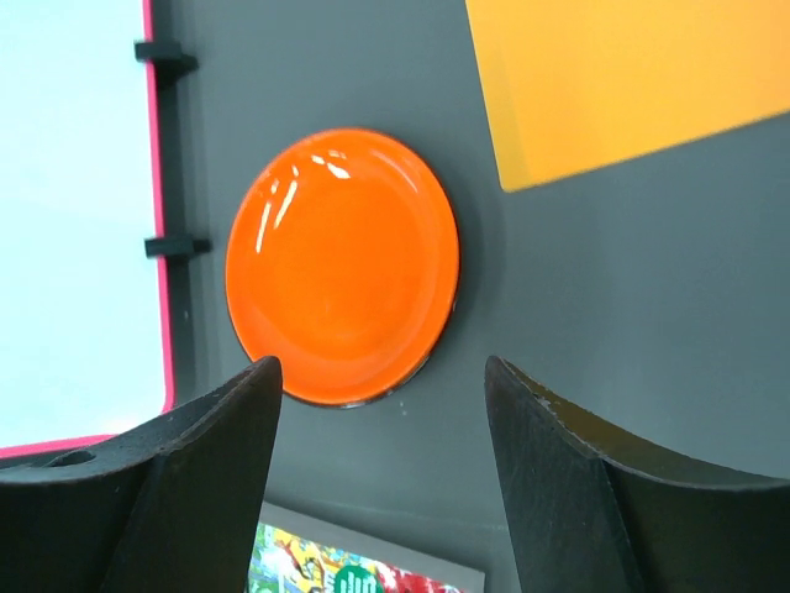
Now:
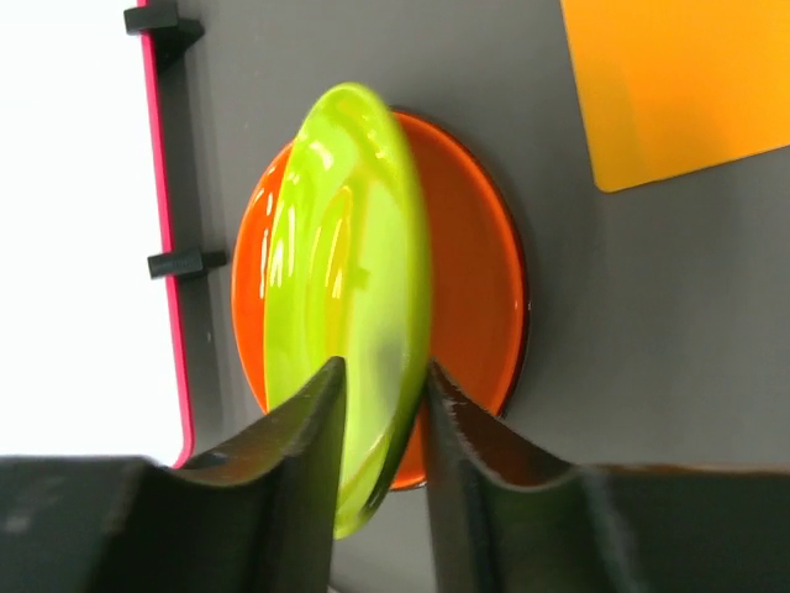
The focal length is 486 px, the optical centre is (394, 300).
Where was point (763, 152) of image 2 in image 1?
[592, 167]
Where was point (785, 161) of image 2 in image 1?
[603, 172]
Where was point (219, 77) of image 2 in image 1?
[211, 102]
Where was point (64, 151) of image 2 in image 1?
[70, 148]
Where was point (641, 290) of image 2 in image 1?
[528, 251]
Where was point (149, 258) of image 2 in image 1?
[146, 241]
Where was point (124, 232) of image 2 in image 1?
[121, 219]
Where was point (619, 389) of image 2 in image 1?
[516, 316]
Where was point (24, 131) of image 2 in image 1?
[33, 129]
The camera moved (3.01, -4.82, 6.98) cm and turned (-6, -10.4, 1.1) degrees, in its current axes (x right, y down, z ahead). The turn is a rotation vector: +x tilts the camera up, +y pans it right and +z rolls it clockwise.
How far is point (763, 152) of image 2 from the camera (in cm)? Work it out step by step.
Same point in image 1: (592, 167)
Lens distortion: small
With the camera's turn undone = (592, 167) rotated by (6, 10.4, -1.1) degrees = (711, 88)
Disparity in y = 88 - 152 = -64 px
Pixels from centre = 88 - 300 = -212 px
Depth = (focal length × move down - pixels from centre × move ahead) / disparity = (486 × (-4.82) - (-212) × 6.98) / (-64) = (-2342.52 - (-1479.76)) / (-64) = -862.76 / (-64) = 13.5 cm
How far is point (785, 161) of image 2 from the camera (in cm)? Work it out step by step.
Same point in image 1: (603, 172)
Lens distortion: small
With the camera's turn undone = (603, 172) rotated by (6, 10.4, -1.1) degrees = (725, 93)
Disparity in y = 93 - 161 = -68 px
Pixels from centre = 93 - 300 = -207 px
Depth = (focal length × move down - pixels from centre × move ahead) / disparity = (486 × (-4.82) - (-207) × 6.98) / (-68) = (-2342.52 - (-1444.86)) / (-68) = -897.66 / (-68) = 13.2 cm
